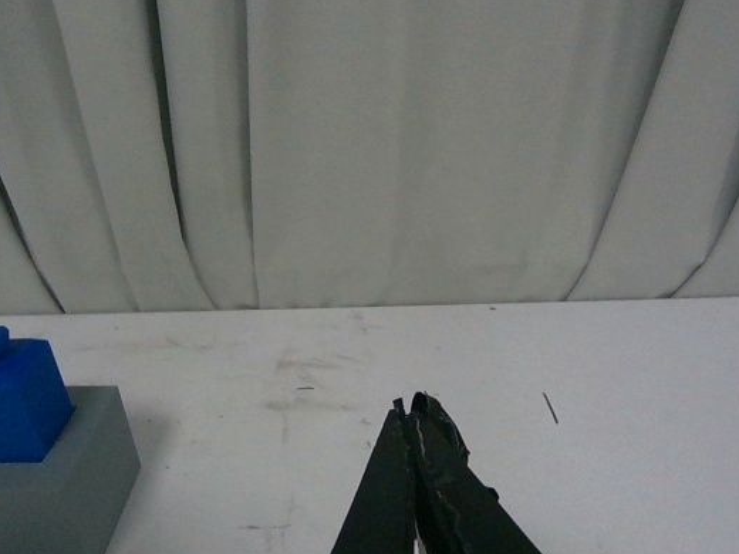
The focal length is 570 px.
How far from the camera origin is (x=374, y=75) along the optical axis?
1.509 ft

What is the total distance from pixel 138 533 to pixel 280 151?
0.314 meters

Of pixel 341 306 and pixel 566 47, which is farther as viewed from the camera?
pixel 341 306

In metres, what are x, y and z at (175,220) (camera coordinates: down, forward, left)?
(-0.052, 0.514, 0.179)

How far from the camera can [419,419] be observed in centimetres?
9.3

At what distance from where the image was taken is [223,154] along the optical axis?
1.574ft

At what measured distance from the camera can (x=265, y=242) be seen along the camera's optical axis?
538 mm

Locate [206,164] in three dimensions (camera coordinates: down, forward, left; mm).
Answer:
(-97, 483, 140)

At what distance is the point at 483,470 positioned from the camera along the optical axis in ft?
1.377

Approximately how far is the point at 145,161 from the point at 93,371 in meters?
0.202

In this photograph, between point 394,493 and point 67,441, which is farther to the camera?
point 67,441

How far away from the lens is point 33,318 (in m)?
0.583

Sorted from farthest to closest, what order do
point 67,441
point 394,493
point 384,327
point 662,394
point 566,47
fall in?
point 384,327
point 662,394
point 566,47
point 67,441
point 394,493

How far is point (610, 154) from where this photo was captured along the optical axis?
1.709 feet

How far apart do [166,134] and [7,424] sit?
271 mm

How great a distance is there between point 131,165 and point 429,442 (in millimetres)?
460

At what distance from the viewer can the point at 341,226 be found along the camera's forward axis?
540 millimetres

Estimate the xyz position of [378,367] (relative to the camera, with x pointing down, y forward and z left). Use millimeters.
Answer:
(84, 525, -8)

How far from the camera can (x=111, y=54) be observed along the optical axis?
0.427m

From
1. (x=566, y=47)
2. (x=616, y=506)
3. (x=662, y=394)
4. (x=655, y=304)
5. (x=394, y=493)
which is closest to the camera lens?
(x=394, y=493)

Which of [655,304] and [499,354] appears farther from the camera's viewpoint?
[655,304]

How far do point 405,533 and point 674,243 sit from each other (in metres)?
0.599

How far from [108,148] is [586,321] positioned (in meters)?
0.486
